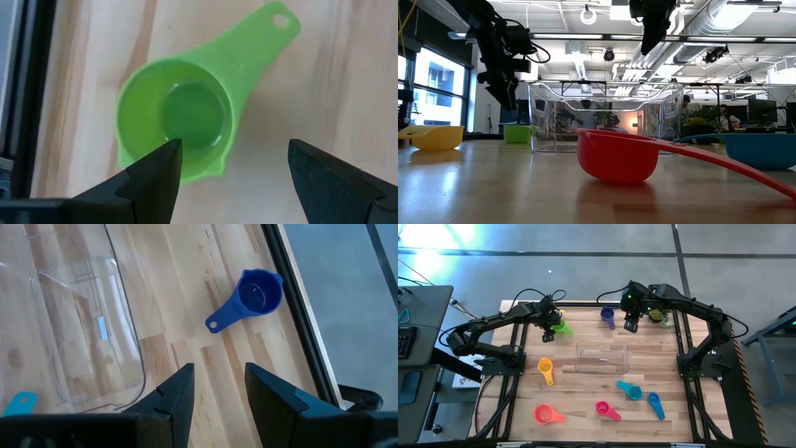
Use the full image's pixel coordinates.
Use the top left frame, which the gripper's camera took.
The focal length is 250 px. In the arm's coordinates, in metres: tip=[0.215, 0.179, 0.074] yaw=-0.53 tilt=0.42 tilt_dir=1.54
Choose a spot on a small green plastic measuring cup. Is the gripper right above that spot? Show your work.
Small green plastic measuring cup: at (180, 121)
Going straight down, the gripper lands at: (252, 133)
Gap right in the image ≈ -0.058 m
Gap up in the image ≈ 0.009 m
Image right, in the arm's axes = (cos(yaw), sin(yaw)) = (cos(-0.53), sin(-0.53)) = (0.863, -0.506)
Image up, in the arm's axes = (-sin(yaw), cos(yaw)) = (0.506, 0.863)
Move = gap right · image right + gap up · image up = -0.058 · (0.863, -0.506) + 0.009 · (0.506, 0.863) = (-0.045, 0.037) m
Target = tip + move = (0.215, 0.179) + (-0.045, 0.037) = (0.170, 0.216) m
Distance to move = √((-0.045)² + 0.037²) = 0.058 m
Lined up (within 0.02 m)? 0.058 ≥ 0.02, so no
